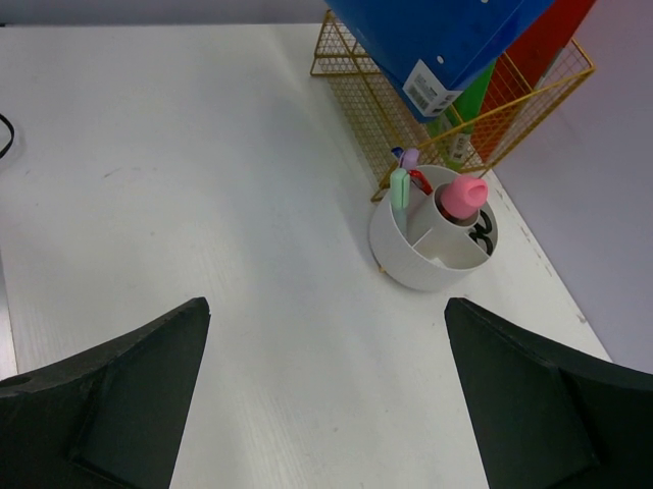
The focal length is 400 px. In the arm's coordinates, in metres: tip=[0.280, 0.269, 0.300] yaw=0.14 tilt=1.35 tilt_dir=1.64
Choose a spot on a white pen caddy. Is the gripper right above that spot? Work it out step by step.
White pen caddy: at (402, 260)
Where the gripper would land: (241, 408)
Gap right in the image ≈ 0.166 m
Gap up in the image ≈ 0.161 m
Image right, in the arm's axes = (cos(yaw), sin(yaw)) = (cos(0.14), sin(0.14)) = (0.990, 0.140)
Image up, in the arm's axes = (-sin(yaw), cos(yaw)) = (-0.140, 0.990)
Move = gap right · image right + gap up · image up = 0.166 · (0.990, 0.140) + 0.161 · (-0.140, 0.990) = (0.142, 0.183) m
Goal = tip + move = (0.280, 0.269) + (0.142, 0.183) = (0.422, 0.452) m
Distance to move = √(0.142² + 0.183²) = 0.232 m
Lined up (within 0.02 m)? 0.232 ≥ 0.02, so no
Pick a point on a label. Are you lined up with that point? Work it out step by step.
Label: at (420, 82)
Where the gripper would land: (241, 408)
Gap right in the image ≈ 0.129 m
Gap up in the image ≈ 0.286 m
Image right, in the arm's axes = (cos(yaw), sin(yaw)) = (cos(0.14), sin(0.14)) = (0.990, 0.140)
Image up, in the arm's axes = (-sin(yaw), cos(yaw)) = (-0.140, 0.990)
Move = gap right · image right + gap up · image up = 0.129 · (0.990, 0.140) + 0.286 · (-0.140, 0.990) = (0.088, 0.301) m
Goal = tip + move = (0.280, 0.269) + (0.088, 0.301) = (0.368, 0.570) m
Distance to move = √(0.088² + 0.301²) = 0.314 m
Lined up (within 0.02 m)? 0.314 ≥ 0.02, so no
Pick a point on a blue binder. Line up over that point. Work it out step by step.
Blue binder: at (456, 36)
Where the gripper would land: (241, 408)
Gap right in the image ≈ 0.131 m
Gap up in the image ≈ 0.274 m
Image right, in the arm's axes = (cos(yaw), sin(yaw)) = (cos(0.14), sin(0.14)) = (0.990, 0.140)
Image up, in the arm's axes = (-sin(yaw), cos(yaw)) = (-0.140, 0.990)
Move = gap right · image right + gap up · image up = 0.131 · (0.990, 0.140) + 0.274 · (-0.140, 0.990) = (0.091, 0.290) m
Goal = tip + move = (0.280, 0.269) + (0.091, 0.290) = (0.371, 0.559) m
Distance to move = √(0.091² + 0.290²) = 0.304 m
Lined up before moving (within 0.02 m)? 0.304 ≥ 0.02, so no
